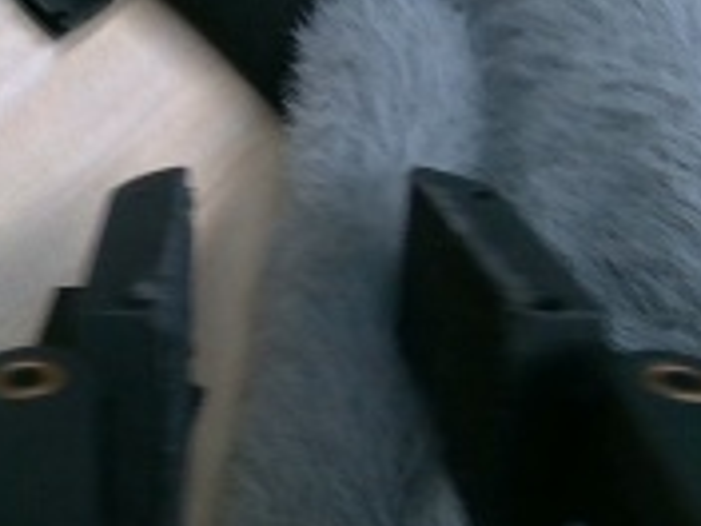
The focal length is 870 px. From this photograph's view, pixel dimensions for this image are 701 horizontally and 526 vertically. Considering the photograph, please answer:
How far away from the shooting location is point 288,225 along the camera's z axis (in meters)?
0.107

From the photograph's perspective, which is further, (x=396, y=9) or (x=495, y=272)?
(x=396, y=9)

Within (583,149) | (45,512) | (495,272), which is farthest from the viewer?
(583,149)

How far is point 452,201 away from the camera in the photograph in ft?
0.301

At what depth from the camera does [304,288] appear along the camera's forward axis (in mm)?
101

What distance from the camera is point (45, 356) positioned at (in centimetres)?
6.9

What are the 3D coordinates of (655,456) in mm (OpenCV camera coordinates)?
(21, 13, 65)

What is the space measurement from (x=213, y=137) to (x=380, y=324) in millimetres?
49

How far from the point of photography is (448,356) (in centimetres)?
8.8

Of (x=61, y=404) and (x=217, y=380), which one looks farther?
(x=217, y=380)

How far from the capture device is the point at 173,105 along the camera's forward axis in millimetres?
131

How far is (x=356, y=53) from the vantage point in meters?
0.120

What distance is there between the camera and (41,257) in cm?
11.5

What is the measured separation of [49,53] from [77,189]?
23 millimetres

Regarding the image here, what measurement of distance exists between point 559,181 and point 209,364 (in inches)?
1.82

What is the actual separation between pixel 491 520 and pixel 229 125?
0.250ft

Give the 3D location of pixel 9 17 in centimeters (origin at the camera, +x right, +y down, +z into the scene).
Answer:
(-5.2, -3.8, 12.4)

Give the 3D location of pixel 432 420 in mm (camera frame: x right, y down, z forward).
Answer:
(8, 16, 95)

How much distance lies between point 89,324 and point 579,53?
66 mm

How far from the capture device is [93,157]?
123 millimetres

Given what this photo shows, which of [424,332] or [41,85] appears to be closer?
[424,332]

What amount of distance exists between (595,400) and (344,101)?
2.08 inches

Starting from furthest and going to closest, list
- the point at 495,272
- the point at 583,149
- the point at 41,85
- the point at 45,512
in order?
the point at 41,85 > the point at 583,149 > the point at 495,272 > the point at 45,512
